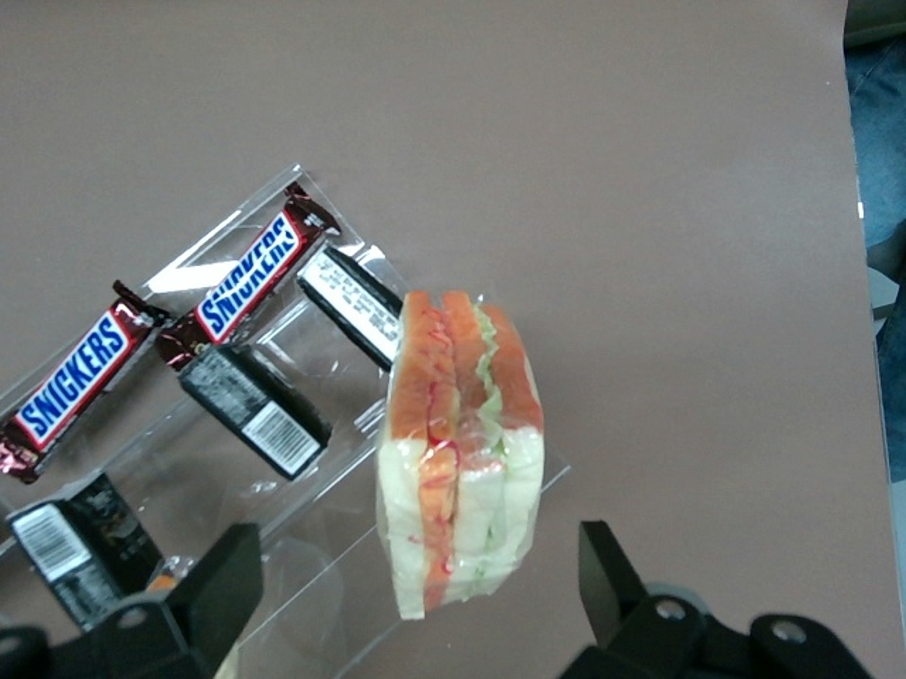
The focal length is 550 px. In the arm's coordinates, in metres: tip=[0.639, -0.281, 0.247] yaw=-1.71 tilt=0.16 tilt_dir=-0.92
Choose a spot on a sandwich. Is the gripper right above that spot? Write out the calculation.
Sandwich: pixel (460, 453)
Going straight down, the gripper lands at: (422, 507)
Error right in the picture ≈ 0.012 m
Error up in the picture ≈ 0.019 m
Picture right, in the arm's axes = (cos(yaw), sin(yaw)) = (cos(-1.71), sin(-1.71)) = (-0.139, -0.990)
Picture up, in the arm's axes = (-sin(yaw), cos(yaw)) = (0.990, -0.139)
Move = error right × picture right + error up × picture up = 0.012 × (-0.139, -0.990) + 0.019 × (0.990, -0.139) = (0.017, -0.015) m
Target = tip + move = (0.639, -0.281) + (0.017, -0.015) = (0.656, -0.296) m
Length of the move = √(0.017² + (-0.015)²) = 0.023 m
Lined up (within 0.02 m)? 0.023 ≥ 0.02, so no
